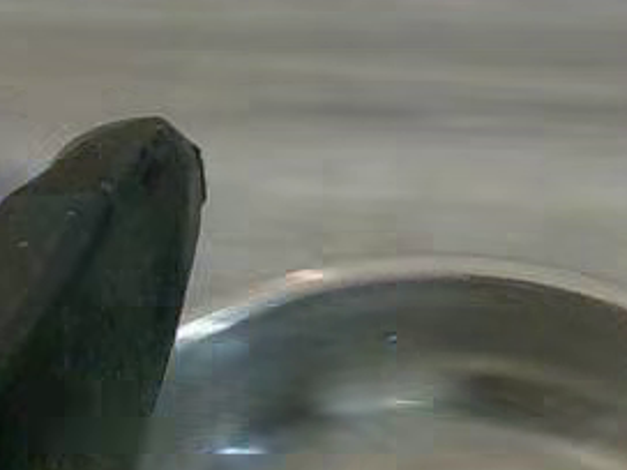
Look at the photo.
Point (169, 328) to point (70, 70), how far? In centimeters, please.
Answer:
20.3
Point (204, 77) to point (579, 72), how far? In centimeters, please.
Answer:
11.4
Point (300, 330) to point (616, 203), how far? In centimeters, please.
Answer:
10.2
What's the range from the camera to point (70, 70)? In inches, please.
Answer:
11.0
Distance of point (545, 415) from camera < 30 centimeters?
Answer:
yes
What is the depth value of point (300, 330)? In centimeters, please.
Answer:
16.9
